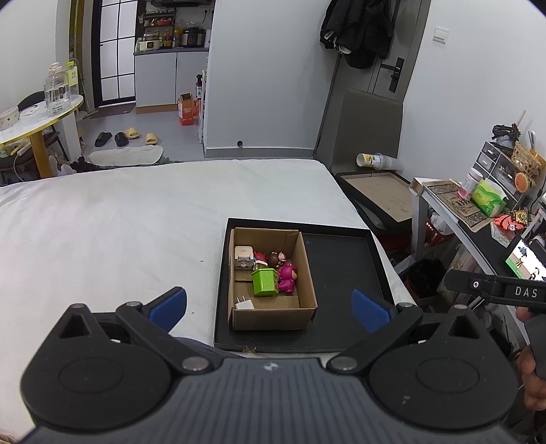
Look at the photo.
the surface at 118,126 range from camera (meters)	2.12
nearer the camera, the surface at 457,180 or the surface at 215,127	surface at 457,180
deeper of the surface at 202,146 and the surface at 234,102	surface at 202,146
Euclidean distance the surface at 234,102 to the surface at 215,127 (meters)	0.24
